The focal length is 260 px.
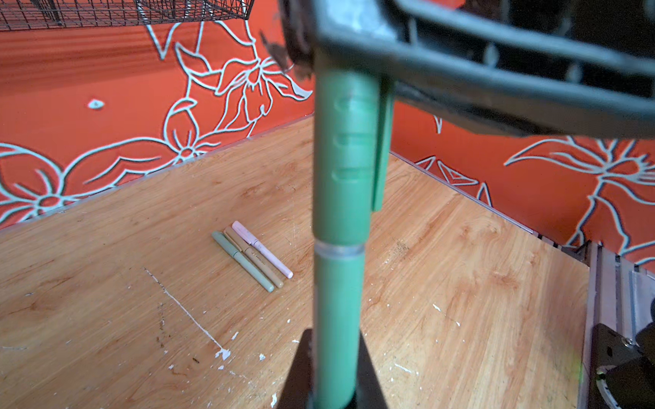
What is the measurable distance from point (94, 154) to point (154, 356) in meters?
0.35

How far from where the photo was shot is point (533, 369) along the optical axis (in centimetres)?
35.0

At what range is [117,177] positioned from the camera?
494 mm

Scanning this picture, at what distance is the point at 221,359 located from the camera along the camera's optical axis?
31.1 cm

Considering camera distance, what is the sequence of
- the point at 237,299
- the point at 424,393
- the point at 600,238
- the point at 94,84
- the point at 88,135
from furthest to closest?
the point at 600,238 > the point at 88,135 > the point at 94,84 > the point at 237,299 > the point at 424,393

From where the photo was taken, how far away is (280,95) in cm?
68.7

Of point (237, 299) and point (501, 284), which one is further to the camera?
point (501, 284)

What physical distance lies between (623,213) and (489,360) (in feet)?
1.38

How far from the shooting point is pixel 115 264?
373 mm

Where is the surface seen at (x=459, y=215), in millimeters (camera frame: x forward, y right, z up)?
(541, 277, -21)

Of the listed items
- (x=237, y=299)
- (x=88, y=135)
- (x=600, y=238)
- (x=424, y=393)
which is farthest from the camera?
(x=600, y=238)

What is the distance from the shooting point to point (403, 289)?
408 mm

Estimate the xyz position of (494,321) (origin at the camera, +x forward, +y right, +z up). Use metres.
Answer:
(0.389, 0.248, -0.162)

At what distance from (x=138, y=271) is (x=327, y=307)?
1.375ft

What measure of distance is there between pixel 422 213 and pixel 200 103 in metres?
0.52

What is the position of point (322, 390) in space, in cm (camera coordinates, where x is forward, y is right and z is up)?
(6.7, -0.1, -4.4)

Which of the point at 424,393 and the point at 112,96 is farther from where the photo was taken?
the point at 112,96

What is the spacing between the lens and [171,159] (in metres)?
0.56

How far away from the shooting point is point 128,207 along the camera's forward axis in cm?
44.5

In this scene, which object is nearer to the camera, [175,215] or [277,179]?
[175,215]

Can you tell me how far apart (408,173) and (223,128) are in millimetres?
460

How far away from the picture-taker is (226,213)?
46.7 centimetres

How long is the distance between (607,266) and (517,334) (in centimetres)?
29.8
